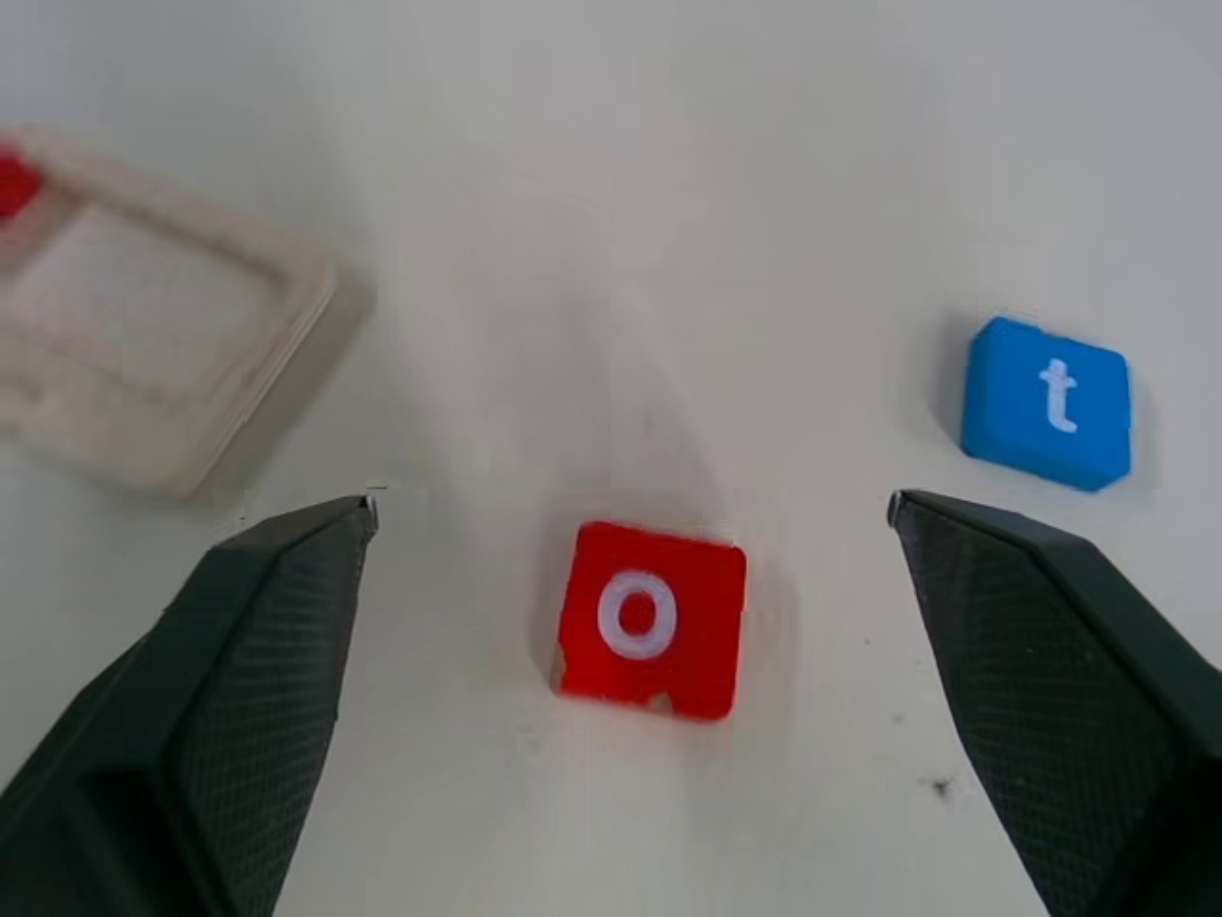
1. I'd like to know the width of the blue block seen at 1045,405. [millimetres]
34 millimetres.
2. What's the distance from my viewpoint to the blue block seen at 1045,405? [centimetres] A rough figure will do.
16 centimetres.
